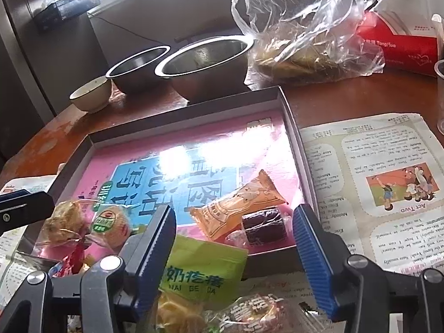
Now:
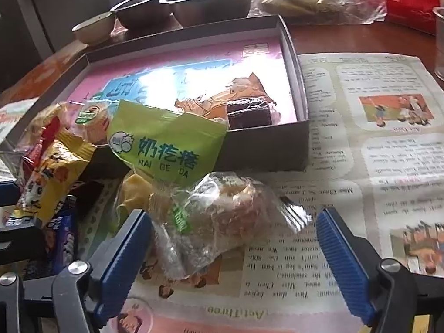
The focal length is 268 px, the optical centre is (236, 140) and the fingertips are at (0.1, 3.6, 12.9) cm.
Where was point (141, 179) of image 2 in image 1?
[175, 305]
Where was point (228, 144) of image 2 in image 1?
[249, 264]
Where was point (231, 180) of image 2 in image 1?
[256, 303]
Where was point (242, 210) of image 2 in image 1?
[269, 330]
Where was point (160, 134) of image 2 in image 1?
[186, 263]
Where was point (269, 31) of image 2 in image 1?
[271, 103]
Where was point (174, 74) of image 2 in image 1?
[183, 162]
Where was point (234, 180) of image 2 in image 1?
[259, 303]
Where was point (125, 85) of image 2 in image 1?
[134, 174]
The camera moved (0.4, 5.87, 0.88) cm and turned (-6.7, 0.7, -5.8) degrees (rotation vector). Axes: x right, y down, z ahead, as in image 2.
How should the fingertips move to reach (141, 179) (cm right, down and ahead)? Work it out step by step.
In image 1: (175, 305)
Lens distortion: too large to triangulate
Estimated depth ~ 14.0 cm
Right of the camera ~ -5.2 cm
Down from the camera ~ 2.1 cm
Offset = (right, down, depth) - fingertips = (-5.2, 2.1, 14.0) - (0.1, 3.6, 12.9) = (-5.3, -1.5, 1.1) cm
Between the fingers? no
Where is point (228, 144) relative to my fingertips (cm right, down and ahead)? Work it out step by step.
In image 1: (249, 264)
Lens distortion: too large to triangulate
Estimated depth ~ 16.2 cm
Right of the camera = (x - centre x) * depth / focal length = (228 - 236) * 16.2 / 268 = -0.5 cm
Down from the camera = (y - centre y) * depth / focal length = (144 - 140) * 16.2 / 268 = 0.2 cm
Offset = (right, down, depth) - fingertips = (-0.5, 0.2, 16.2) - (0.1, 3.6, 12.9) = (-0.6, -3.4, 3.3) cm
Between the fingers? no
